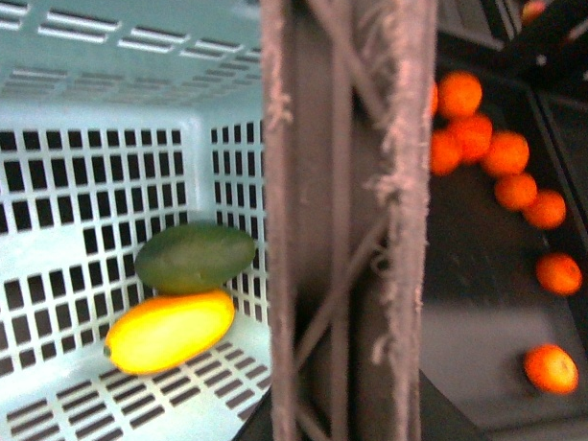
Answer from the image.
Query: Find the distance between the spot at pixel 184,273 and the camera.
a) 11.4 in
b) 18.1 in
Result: a) 11.4 in
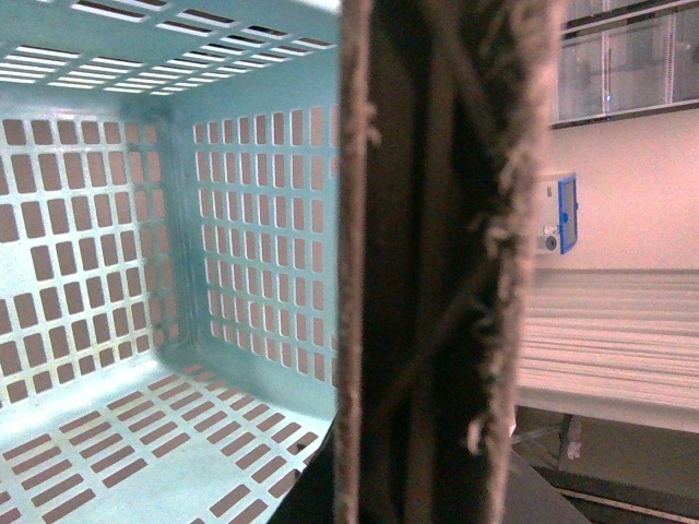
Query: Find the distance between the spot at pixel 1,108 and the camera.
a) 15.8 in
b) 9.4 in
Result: b) 9.4 in
